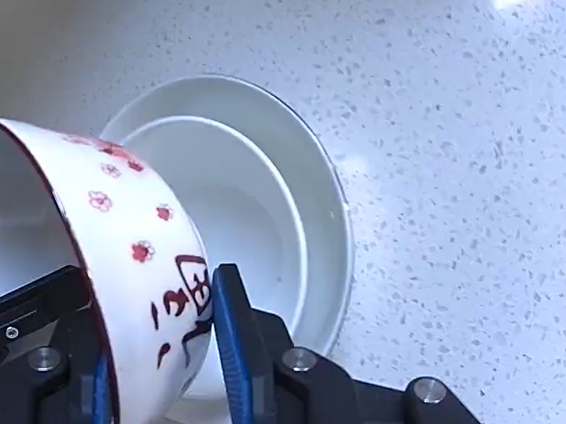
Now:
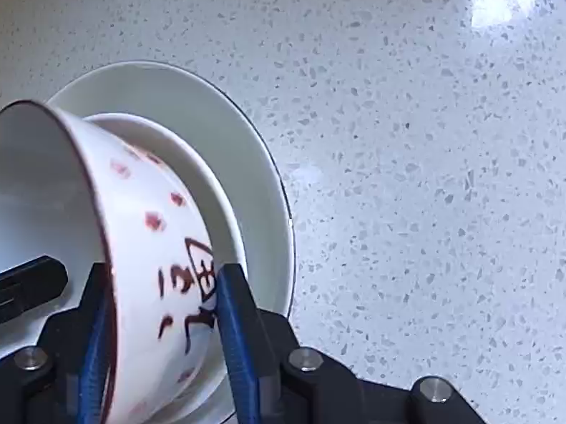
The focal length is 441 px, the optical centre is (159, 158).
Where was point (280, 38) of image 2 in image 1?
[315, 42]
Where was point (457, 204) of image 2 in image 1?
[490, 173]
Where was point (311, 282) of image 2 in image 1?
[367, 260]
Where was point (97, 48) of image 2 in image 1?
[146, 69]
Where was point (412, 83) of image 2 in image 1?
[437, 68]
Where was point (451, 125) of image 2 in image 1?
[476, 102]
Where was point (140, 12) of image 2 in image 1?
[183, 31]
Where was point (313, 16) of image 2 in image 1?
[342, 18]
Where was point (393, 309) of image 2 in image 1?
[444, 276]
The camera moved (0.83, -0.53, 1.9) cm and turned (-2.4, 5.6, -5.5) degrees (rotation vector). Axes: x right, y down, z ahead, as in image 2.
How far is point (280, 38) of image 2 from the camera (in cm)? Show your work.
In image 1: (315, 42)
Lens distortion: too large to triangulate
Depth by eye ≈ 19.7 cm
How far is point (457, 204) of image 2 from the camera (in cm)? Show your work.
In image 1: (490, 173)
Lens distortion: too large to triangulate
Depth by eye ≈ 14.2 cm
